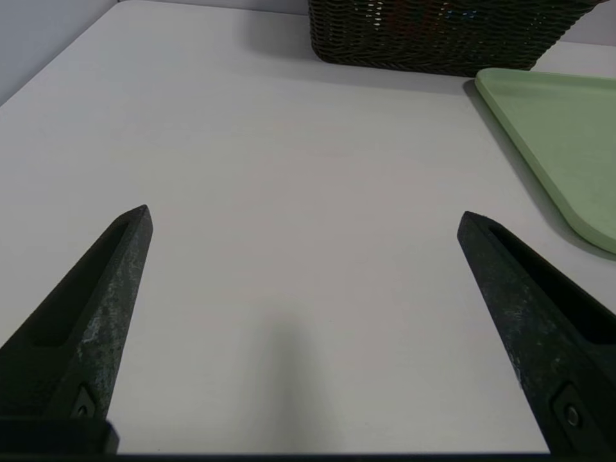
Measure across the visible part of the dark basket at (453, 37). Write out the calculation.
Physical size ~ 24.1 cm
Opposite edges: (311, 38), (559, 38)
Size in the image = 559 - 311 = 248 px
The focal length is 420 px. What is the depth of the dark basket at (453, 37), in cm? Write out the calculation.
Depth = focal length * physical size / size in the image = 420 * 24.1 / 248 = 40.8 cm
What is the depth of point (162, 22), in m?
0.51
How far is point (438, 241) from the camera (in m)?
0.26
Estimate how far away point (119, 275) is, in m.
0.10
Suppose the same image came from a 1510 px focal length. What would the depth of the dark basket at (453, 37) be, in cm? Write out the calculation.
Depth = focal length * physical size / size in the image = 1510 * 24.1 / 248 = 146.7 cm
